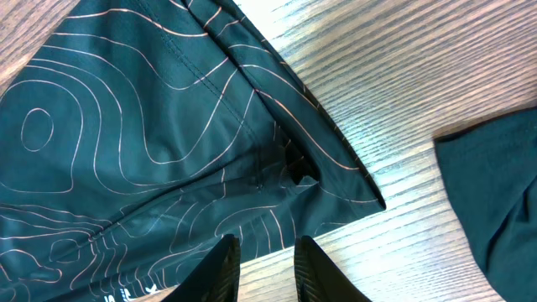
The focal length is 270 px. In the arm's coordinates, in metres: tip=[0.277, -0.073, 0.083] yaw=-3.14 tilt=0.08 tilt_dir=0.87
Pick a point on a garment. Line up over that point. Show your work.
Garment: pixel (485, 154)
Where the gripper would land: (274, 137)
Offset right in the picture ≈ 0.128 m
Offset up in the picture ≈ -0.004 m
Picture right, in the arm's axes = (cos(yaw), sin(yaw)) = (cos(-3.14), sin(-3.14)) = (-1.000, -0.002)
Picture up, in the arm's axes = (-sin(yaw), cos(yaw)) = (0.002, -1.000)
Move = offset right · picture right + offset up · picture up = 0.128 · (-1.000, -0.002) + (-0.004) · (0.002, -1.000) = (-0.128, 0.004) m
Target = tip + move = (0.277, -0.073) + (-0.128, 0.004) = (0.149, -0.069) m
Length of the move = √((-0.128)² + 0.004²) = 0.128 m
Already lined up (within 0.02 m)? 0.128 ≥ 0.02, so no
